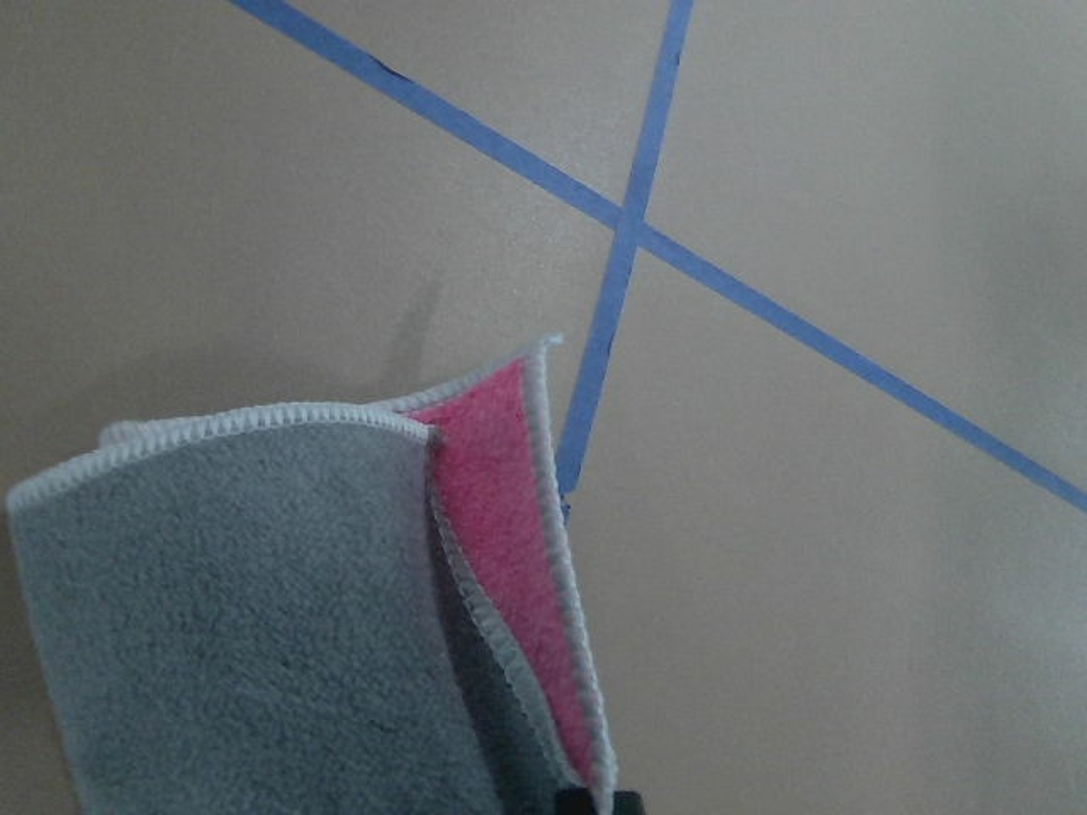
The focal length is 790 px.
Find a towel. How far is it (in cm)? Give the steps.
Location: (303, 607)
Edge pixels: (39, 657), (573, 577)
Apparent span = √((573 − 39)² + (657 − 577)²) = 540 px
Real span ≈ 11.8 cm
Depth = focal length × real span ÷ apparent span = 790 × 11.8 ÷ 540 = 17.3 cm
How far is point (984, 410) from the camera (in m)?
0.367
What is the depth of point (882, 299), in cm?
34.6
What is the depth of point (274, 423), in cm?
19.1
